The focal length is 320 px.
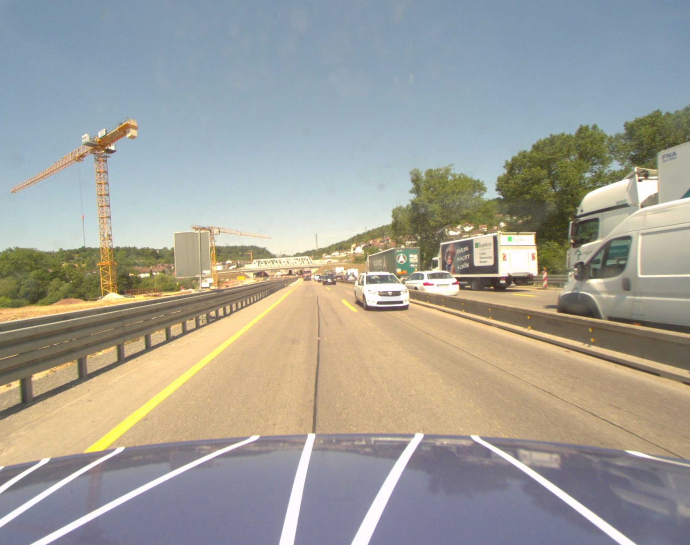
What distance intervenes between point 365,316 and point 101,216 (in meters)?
76.5

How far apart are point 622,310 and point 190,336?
9586mm

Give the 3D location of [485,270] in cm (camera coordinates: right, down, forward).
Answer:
(873, -9, 2119)

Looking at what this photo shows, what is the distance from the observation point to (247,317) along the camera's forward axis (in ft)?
40.5

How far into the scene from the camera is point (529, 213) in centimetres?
6713

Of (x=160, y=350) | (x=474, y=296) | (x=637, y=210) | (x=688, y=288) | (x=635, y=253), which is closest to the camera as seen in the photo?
(x=688, y=288)

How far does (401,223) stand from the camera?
69.8m

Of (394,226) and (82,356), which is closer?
(82,356)

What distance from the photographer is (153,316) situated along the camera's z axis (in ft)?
23.1

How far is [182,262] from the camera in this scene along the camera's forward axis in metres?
10.7

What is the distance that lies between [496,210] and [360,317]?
6236cm

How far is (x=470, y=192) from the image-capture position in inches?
2654

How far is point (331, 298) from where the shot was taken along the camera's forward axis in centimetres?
2007

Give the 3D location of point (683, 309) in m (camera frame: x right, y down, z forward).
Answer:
(4.69, 0.51, 4.99)

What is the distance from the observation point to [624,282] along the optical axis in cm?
592

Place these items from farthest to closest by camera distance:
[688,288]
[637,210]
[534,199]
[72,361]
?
[534,199] → [637,210] → [688,288] → [72,361]

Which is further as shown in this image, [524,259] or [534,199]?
[534,199]

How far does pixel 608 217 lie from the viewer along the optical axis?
9630 mm

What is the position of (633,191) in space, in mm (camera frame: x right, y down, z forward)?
(7267, -2059, 8957)

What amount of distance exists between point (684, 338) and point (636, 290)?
0.91m

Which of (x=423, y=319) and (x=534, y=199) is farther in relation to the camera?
(x=534, y=199)

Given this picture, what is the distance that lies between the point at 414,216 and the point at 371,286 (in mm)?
59265

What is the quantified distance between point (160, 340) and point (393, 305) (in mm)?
9137
